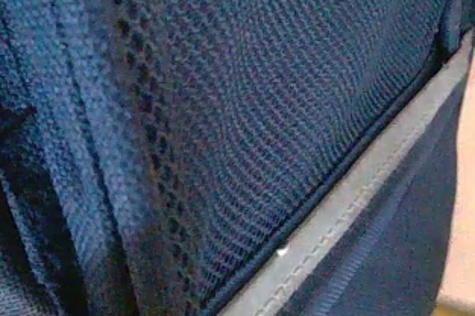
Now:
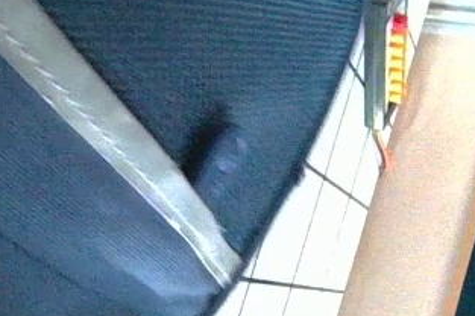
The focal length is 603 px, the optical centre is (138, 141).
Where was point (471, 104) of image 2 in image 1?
out of view
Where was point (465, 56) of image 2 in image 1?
out of view
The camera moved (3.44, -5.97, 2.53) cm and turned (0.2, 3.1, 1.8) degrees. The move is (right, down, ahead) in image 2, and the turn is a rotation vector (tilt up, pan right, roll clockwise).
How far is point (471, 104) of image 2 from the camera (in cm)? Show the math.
In image 1: out of view, so can't triangulate
Depth ~ 73.0 cm
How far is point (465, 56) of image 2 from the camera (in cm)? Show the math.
In image 1: out of view, so can't triangulate
Depth ~ 74.8 cm
